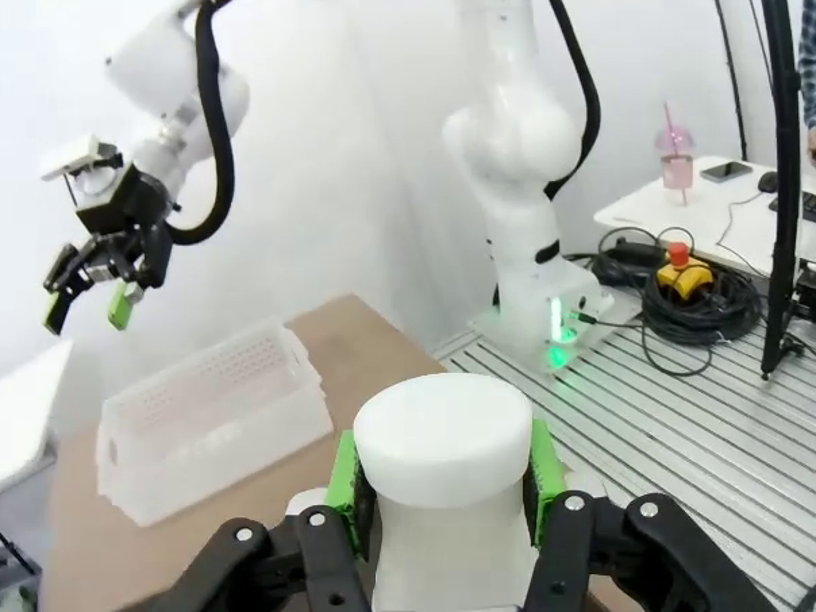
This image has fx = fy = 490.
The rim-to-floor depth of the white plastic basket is 2.8 inches.
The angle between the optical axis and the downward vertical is 62°.
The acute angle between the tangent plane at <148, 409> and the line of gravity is 3°.
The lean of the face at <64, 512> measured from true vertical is 90°.
